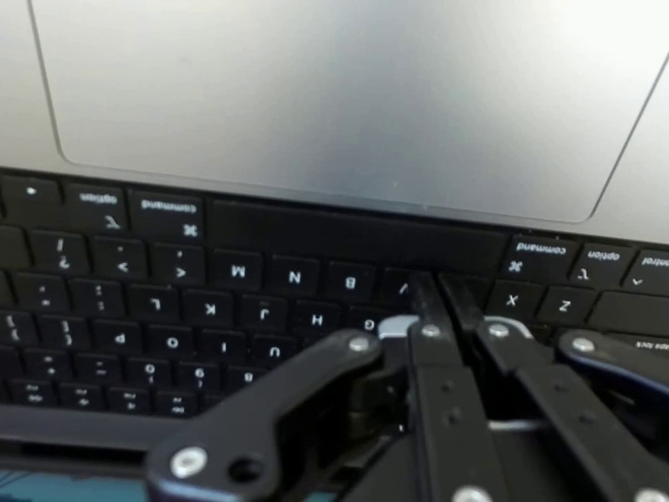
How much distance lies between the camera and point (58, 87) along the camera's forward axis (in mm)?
137

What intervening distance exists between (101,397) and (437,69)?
0.177 m

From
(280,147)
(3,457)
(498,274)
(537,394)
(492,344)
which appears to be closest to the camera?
(537,394)

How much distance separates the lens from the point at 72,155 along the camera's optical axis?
148mm

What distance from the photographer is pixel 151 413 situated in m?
0.213

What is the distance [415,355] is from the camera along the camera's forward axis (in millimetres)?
113

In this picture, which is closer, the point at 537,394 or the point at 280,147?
the point at 537,394

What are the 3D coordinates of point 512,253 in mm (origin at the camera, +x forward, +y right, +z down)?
(167, 58, 1)

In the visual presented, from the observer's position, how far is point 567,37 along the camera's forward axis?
0.424 feet

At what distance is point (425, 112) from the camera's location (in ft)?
0.461

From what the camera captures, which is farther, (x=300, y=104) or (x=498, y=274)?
(x=498, y=274)

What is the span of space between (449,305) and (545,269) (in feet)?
0.134

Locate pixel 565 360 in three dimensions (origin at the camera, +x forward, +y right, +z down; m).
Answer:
(0.120, 0.055, 0.026)

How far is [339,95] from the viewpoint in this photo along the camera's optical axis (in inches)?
5.44

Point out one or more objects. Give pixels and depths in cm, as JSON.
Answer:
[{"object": "trackpad", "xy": [337, 104], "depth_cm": 14.0}, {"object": "keyboard", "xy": [212, 306], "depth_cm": 18.0}]

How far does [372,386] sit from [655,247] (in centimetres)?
11.2

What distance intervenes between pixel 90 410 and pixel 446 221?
16.3 cm

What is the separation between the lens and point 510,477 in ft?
0.272
